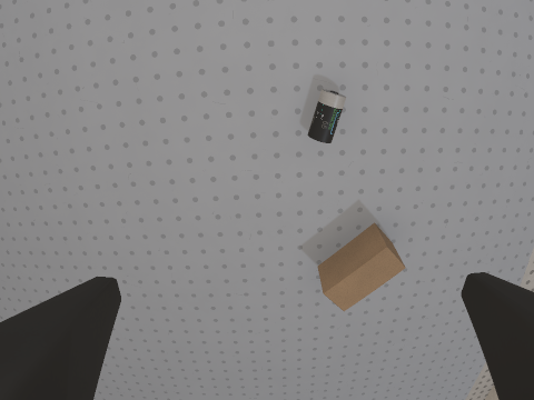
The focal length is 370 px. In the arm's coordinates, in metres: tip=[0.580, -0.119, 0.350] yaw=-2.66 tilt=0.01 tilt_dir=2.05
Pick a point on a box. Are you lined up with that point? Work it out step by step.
Box: at (359, 268)
Spot straight below the gripper: (272, 95)
Offset right in the image: about 0.096 m
Offset up in the image: about -0.175 m
Image right, in the arm's axes = (cos(yaw), sin(yaw)) = (cos(-2.66), sin(-2.66)) = (-0.886, -0.463)
Image up, in the arm's axes = (-sin(yaw), cos(yaw)) = (0.463, -0.886)
Move = offset right * image right + offset up * image up = 0.096 * (-0.886, -0.463) + (-0.175) * (0.463, -0.886) = (-0.166, 0.111) m
New position = tip + move = (0.580, -0.119) + (-0.166, 0.111) = (0.414, -0.008) m
Distance to move = sqrt((-0.166)^2 + 0.111^2) = 0.200 m
Lined up (within 0.02 m)? 0.200 >= 0.02, so no
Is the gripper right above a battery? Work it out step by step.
Battery: at (326, 116)
Spot straight below the gripper: (272, 95)
Offset right in the image: about 0.052 m
Offset up in the image: about -0.015 m
Image right, in the arm's axes = (cos(yaw), sin(yaw)) = (cos(-2.66), sin(-2.66)) = (-0.886, -0.463)
Image up, in the arm's axes = (-sin(yaw), cos(yaw)) = (0.463, -0.886)
Move = offset right * image right + offset up * image up = 0.052 * (-0.886, -0.463) + (-0.015) * (0.463, -0.886) = (-0.053, -0.011) m
New position = tip + move = (0.580, -0.119) + (-0.053, -0.011) = (0.527, -0.130) m
Distance to move = sqrt((-0.053)^2 + (-0.011)^2) = 0.054 m
Lined up (within 0.02 m)? 0.054 >= 0.02, so no
